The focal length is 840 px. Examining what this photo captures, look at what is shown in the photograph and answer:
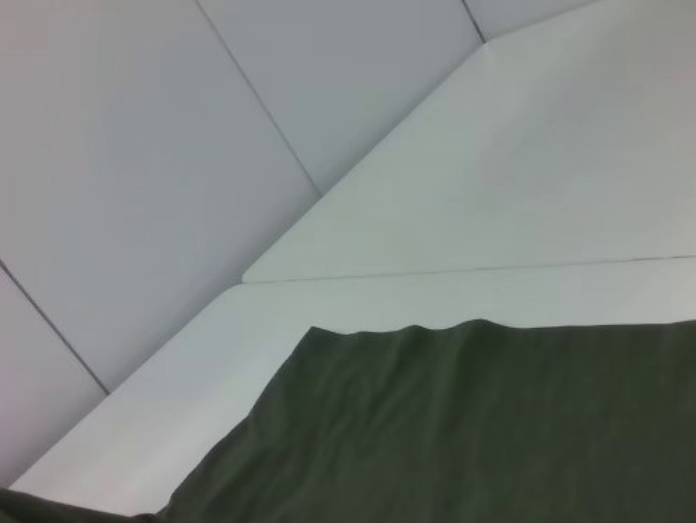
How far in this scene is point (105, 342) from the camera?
0.96m

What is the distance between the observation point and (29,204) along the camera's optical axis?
0.91 metres

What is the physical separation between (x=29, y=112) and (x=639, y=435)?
723mm

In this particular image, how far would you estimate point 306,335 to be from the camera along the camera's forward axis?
76.5 cm

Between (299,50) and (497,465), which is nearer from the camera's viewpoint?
(497,465)

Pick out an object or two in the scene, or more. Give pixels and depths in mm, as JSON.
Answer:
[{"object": "pale panelled wall", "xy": [78, 119], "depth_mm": 939}]

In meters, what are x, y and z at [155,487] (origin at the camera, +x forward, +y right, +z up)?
(0.695, -0.158, -0.185)

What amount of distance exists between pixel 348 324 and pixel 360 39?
55.2 cm

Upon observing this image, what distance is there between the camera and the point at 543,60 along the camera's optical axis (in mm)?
1062

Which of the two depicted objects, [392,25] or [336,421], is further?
[392,25]

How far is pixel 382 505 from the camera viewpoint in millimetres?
501

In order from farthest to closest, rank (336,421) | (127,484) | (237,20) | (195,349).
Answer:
(237,20)
(195,349)
(127,484)
(336,421)

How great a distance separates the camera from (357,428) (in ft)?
1.91

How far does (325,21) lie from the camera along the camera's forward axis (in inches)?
44.53

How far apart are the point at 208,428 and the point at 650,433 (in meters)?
0.40

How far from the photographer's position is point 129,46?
0.97 m

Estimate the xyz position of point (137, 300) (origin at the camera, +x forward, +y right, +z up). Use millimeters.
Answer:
(982, -246, -46)

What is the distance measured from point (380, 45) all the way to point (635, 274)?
701 millimetres
